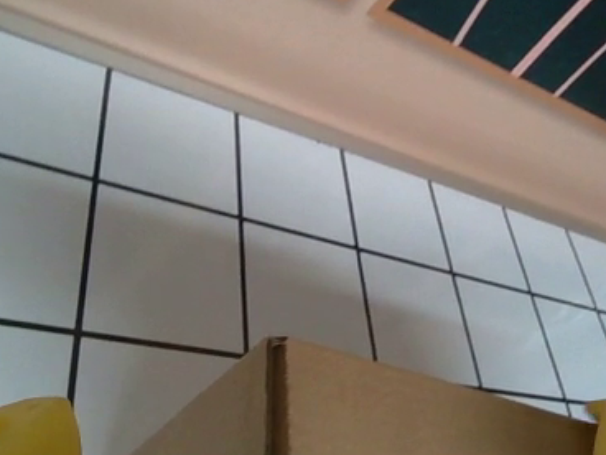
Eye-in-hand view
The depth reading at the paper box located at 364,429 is 208 mm.
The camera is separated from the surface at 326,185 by 517 mm.
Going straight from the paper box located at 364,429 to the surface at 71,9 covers 372 mm.
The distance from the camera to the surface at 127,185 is 413 mm.
